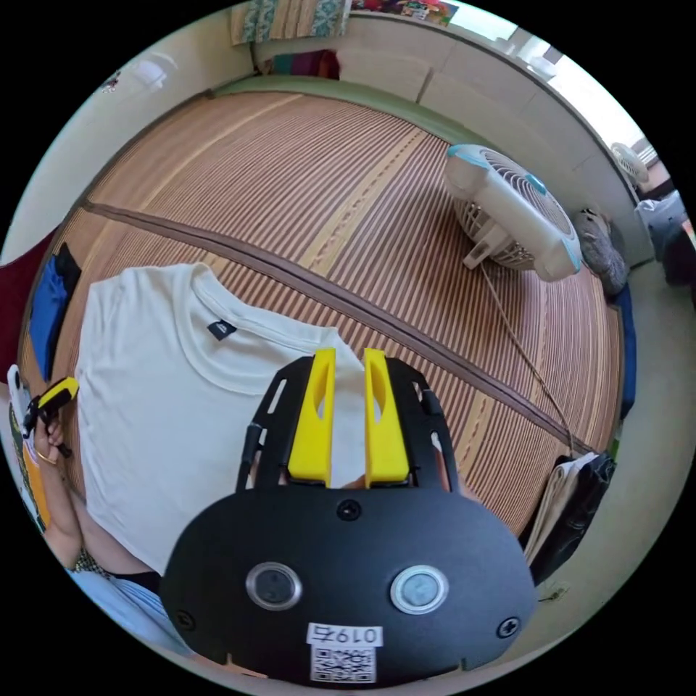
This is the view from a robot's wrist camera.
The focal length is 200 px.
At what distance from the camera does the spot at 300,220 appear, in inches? Estimated at 11.7 inches.
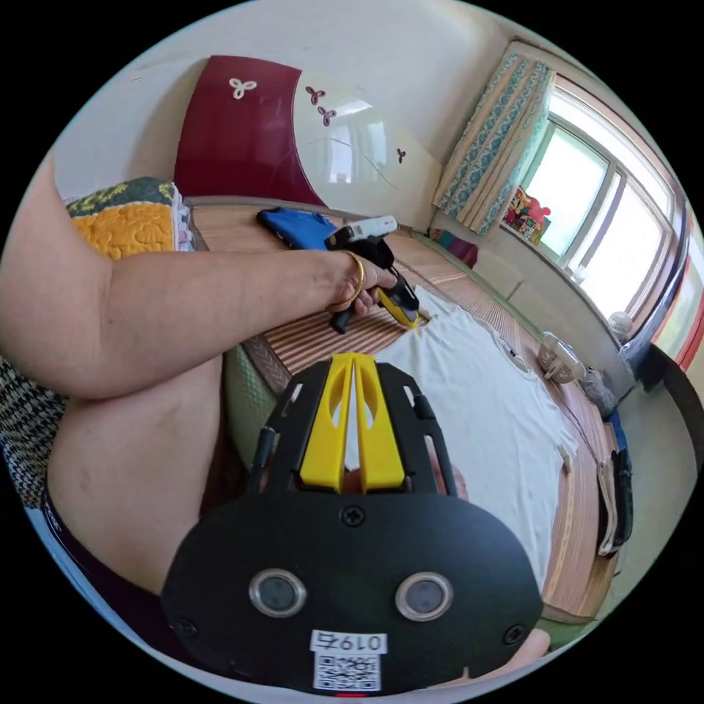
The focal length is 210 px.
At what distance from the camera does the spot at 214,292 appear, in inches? Estimated at 6.1 inches.
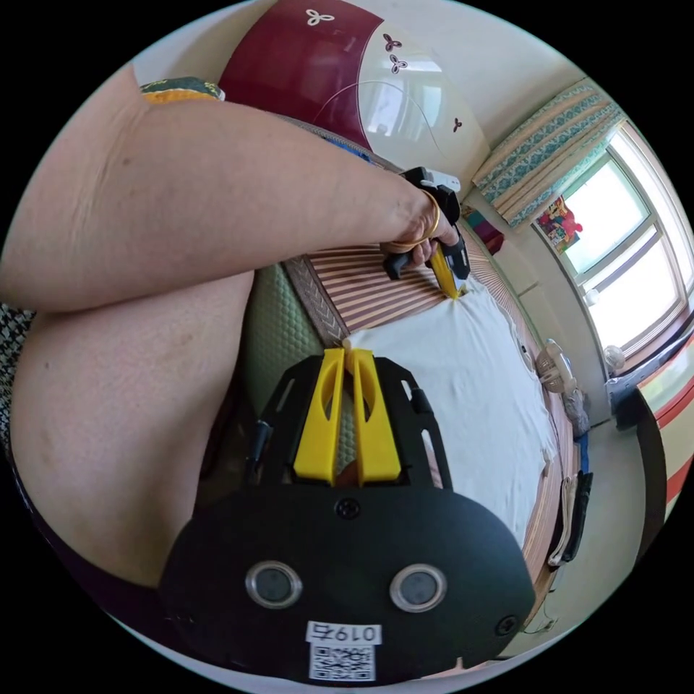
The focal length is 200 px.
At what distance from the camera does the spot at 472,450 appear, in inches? Estimated at 10.7 inches.
